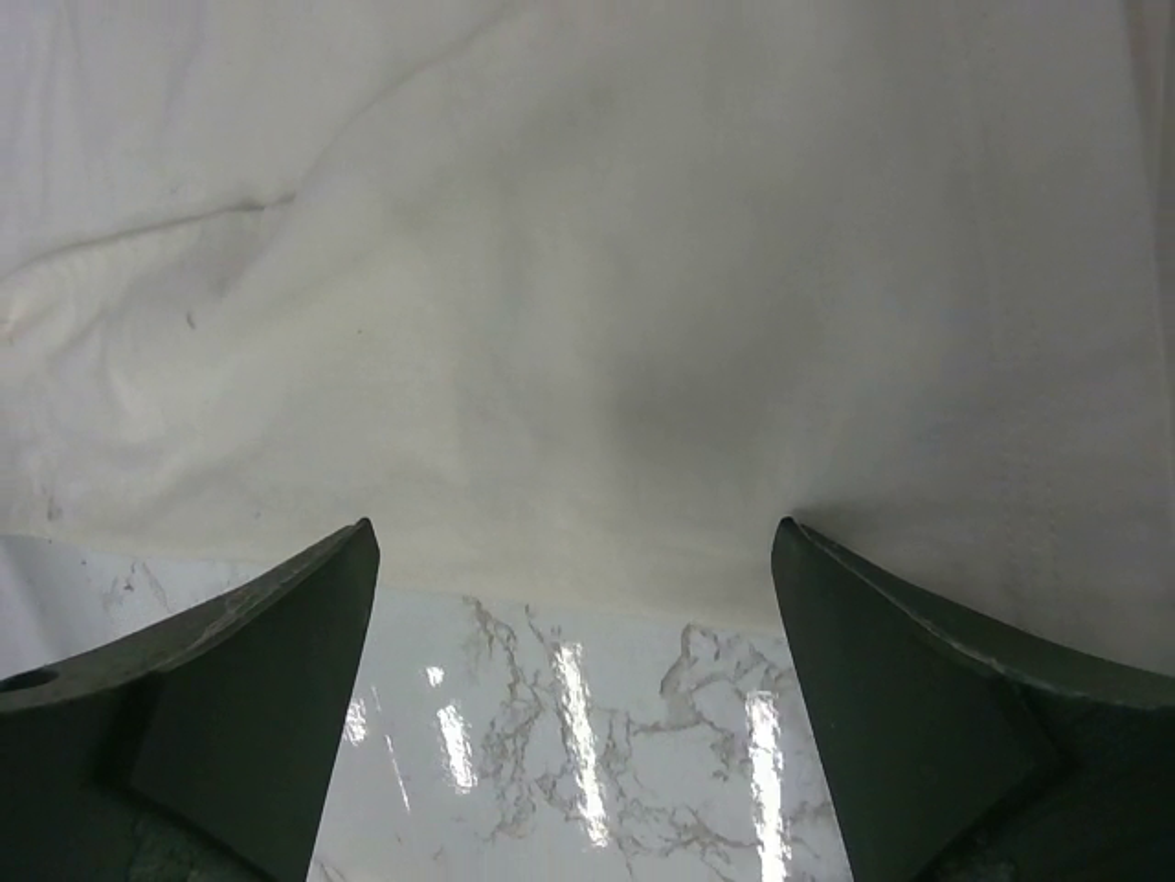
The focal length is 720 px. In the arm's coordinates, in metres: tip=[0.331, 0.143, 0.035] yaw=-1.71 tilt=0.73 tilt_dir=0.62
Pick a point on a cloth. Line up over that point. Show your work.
Cloth: at (577, 293)
Spot straight below the gripper: (633, 496)
Gap right in the picture ≈ -0.015 m
Gap up in the picture ≈ 0.047 m
Picture right, in the arm's axes = (cos(yaw), sin(yaw)) = (cos(-1.71), sin(-1.71)) = (-0.139, -0.990)
Picture up, in the arm's axes = (-sin(yaw), cos(yaw)) = (0.990, -0.139)
Move = gap right × picture right + gap up × picture up = -0.015 × (-0.139, -0.990) + 0.047 × (0.990, -0.139) = (0.049, 0.008) m
New position = tip + move = (0.331, 0.143) + (0.049, 0.008) = (0.380, 0.151) m
Distance to move = √(0.049² + 0.008²) = 0.050 m
Lined up to begin with (within 0.02 m)? 0.050 ≥ 0.02, so no
